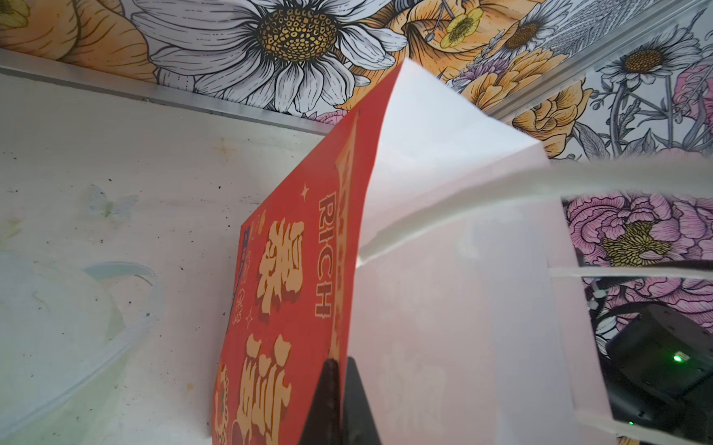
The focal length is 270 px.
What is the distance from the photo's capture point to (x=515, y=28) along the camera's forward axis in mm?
468

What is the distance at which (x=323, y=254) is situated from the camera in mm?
108

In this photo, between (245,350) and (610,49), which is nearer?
(245,350)

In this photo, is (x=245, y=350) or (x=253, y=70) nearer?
(x=245, y=350)

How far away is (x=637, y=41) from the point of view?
554 mm

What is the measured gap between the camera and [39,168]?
0.234m

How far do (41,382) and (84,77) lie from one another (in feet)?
0.965

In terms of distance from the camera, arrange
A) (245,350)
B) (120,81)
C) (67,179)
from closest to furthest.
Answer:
(245,350) < (67,179) < (120,81)

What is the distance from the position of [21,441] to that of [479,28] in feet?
2.197

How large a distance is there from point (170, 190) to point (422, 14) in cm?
39.2

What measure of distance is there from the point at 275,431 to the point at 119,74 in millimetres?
418

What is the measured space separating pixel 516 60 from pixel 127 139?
663mm

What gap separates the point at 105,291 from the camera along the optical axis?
0.242 meters

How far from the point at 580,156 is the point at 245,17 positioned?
2.308 ft

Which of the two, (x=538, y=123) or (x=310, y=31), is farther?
(x=538, y=123)

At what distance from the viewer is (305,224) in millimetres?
130

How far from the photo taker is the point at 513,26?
0.461 meters

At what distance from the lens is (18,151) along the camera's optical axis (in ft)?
0.749

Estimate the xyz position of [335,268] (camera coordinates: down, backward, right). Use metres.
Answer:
(0.016, -0.098, -0.008)

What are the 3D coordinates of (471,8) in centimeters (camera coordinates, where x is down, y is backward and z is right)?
(-28.7, -40.0, 16.3)

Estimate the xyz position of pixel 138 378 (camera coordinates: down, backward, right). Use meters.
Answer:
(0.134, -0.239, -0.201)

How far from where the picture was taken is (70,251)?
0.764ft

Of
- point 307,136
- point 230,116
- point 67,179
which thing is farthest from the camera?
point 307,136
